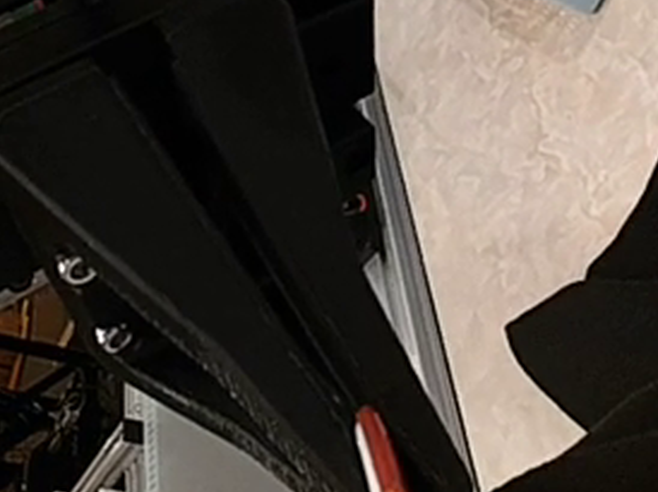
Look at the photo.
Query: Work out how far pixel (443, 250) is from the camera's viewpoint. In millimetres, please.
Result: ~503 millimeters
Query: dist pixel (274, 183) to pixel (587, 265)? In millimetres, please.
Result: ~314 millimeters
Query: How far is pixel (344, 303) from where the picture was taken? In millimetres, please.
Result: ~103 millimeters
Query: Pixel (274, 183) is how far from the camera? In millimetres, please.
Result: ~108 millimeters
Query: Give an estimate of the distance between pixel (443, 250) and pixel (303, 22). In millimetres, please.
Result: ~368 millimeters
Query: Depth of pixel (435, 39) from the viewer? In millimetres, please.
Result: ~569 millimeters
Query: How far is pixel (587, 265) from where the picture was taken? In millimetres, please.
Result: ~392 millimeters
Query: Along the viewing direction, how far away is pixel (303, 22)? In millimetres, please.
Result: ~145 millimeters
